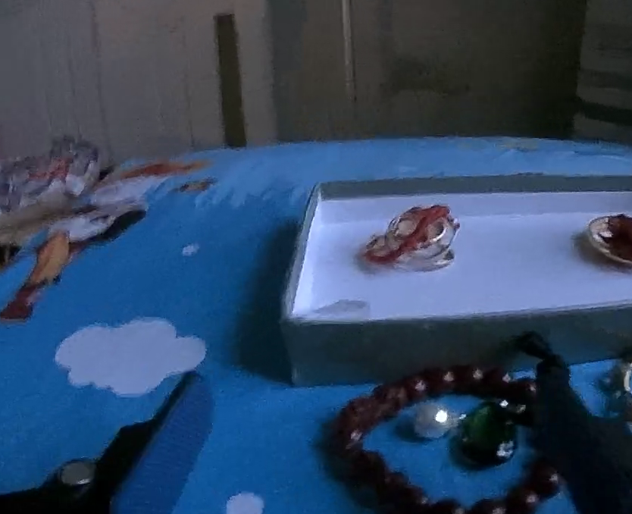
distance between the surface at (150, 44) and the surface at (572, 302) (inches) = 41
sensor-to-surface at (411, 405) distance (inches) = 7
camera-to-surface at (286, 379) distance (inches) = 8
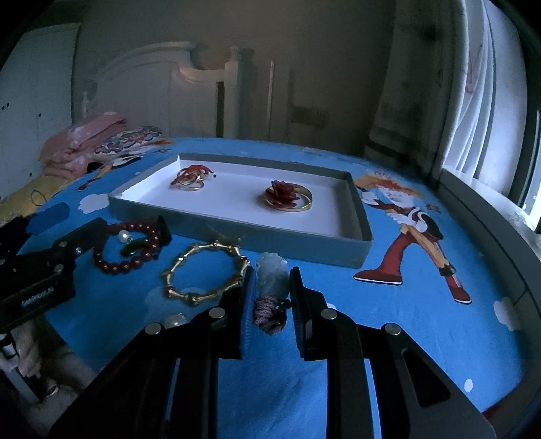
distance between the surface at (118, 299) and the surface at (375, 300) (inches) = 8
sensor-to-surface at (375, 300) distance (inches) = 6
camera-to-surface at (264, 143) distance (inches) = 21
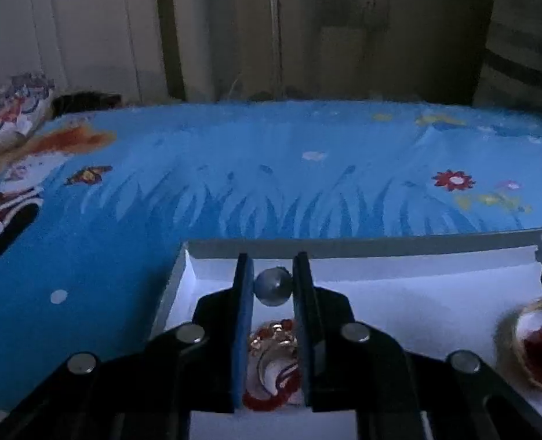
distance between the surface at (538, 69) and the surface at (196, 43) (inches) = 29
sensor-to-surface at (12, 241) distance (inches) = 9
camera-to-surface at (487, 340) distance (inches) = 6
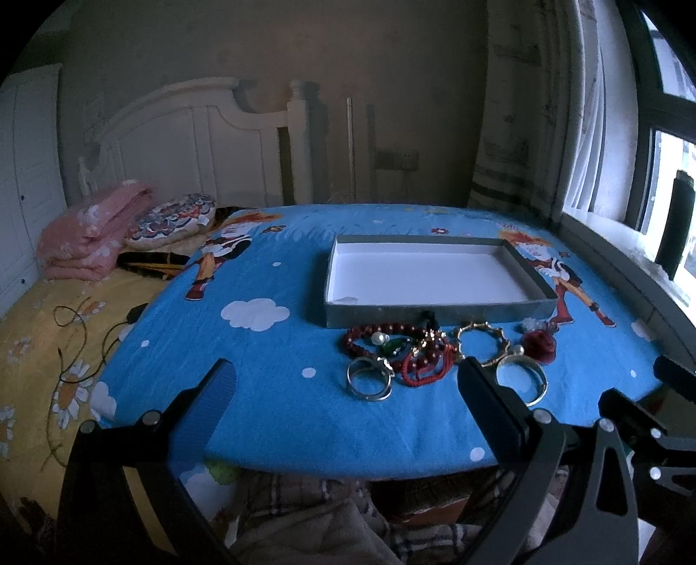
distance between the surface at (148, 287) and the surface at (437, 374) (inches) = 33
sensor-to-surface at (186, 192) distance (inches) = 41
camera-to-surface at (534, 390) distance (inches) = 8
